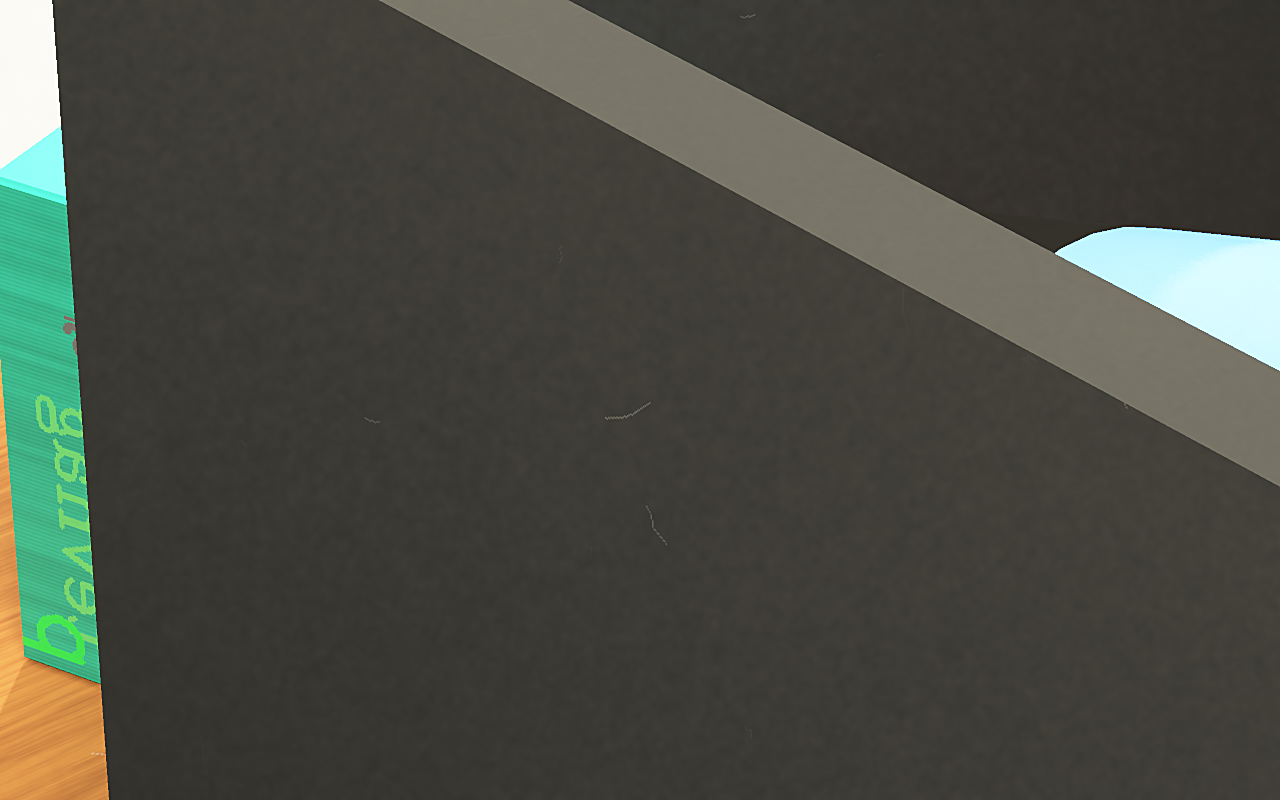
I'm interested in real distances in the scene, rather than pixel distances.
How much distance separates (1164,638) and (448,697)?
11.1 centimetres

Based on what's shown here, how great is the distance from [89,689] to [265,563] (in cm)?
23.4

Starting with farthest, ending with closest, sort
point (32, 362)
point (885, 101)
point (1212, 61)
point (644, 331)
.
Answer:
point (32, 362) > point (1212, 61) > point (885, 101) > point (644, 331)

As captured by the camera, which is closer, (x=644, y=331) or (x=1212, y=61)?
(x=644, y=331)

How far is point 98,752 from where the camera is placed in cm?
74.8

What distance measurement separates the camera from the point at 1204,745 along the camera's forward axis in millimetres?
427

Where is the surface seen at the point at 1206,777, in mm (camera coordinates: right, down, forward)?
(48, 32, 429)

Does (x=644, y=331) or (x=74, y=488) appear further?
(x=74, y=488)

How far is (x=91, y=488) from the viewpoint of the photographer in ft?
1.825

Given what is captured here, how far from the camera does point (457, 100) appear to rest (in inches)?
18.72

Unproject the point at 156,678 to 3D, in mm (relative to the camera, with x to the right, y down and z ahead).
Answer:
(-54, 31, 561)

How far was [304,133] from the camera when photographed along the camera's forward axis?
49.8 centimetres

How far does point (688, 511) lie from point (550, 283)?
0.025 m

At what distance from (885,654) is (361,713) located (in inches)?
3.55

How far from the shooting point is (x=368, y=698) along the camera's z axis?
1.732 ft

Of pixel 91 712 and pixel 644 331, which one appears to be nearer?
pixel 644 331

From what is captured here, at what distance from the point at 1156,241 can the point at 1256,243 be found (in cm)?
1.2

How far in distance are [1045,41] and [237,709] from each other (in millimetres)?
141

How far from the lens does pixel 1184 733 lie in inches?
16.88

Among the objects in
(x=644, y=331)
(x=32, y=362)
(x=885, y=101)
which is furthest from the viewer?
(x=32, y=362)

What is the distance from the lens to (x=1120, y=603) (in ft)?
1.407

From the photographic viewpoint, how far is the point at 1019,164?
627 millimetres

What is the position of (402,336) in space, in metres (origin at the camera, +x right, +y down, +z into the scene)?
(-0.023, -0.006, 0.498)
